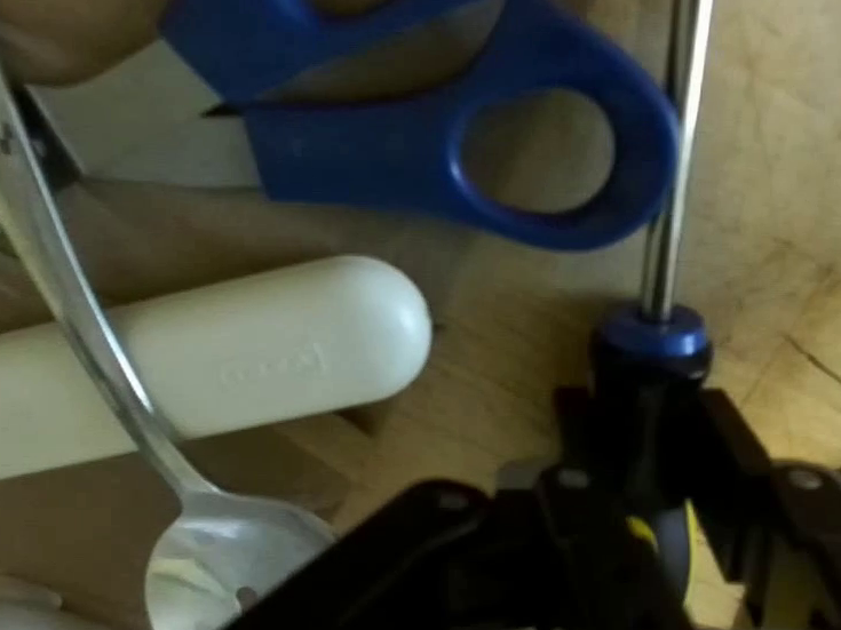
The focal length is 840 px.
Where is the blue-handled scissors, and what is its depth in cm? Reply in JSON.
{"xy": [367, 156], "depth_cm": 14.6}
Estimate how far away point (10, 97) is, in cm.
13.9
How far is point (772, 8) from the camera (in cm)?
13.8
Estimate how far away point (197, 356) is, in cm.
15.4
